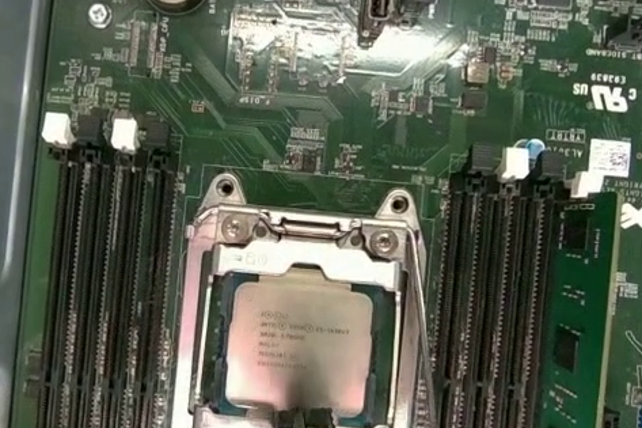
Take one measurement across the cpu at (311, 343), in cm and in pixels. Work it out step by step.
True span ≈ 4.4 cm
Opposite edges: (227, 334), (371, 350)
Span in pixels = sqrt((371 - 227)^2 + (350 - 334)^2) = 145 px
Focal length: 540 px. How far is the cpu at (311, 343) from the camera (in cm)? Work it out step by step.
Depth = focal length * true span / span in pixels = 540 * 4.4 / 145 = 16.4 cm
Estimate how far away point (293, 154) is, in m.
0.173
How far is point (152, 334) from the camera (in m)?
0.172
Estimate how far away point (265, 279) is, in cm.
16.6
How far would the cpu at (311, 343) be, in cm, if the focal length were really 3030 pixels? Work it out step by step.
Depth = focal length * true span / span in pixels = 3030 * 4.4 / 145 = 91.9 cm
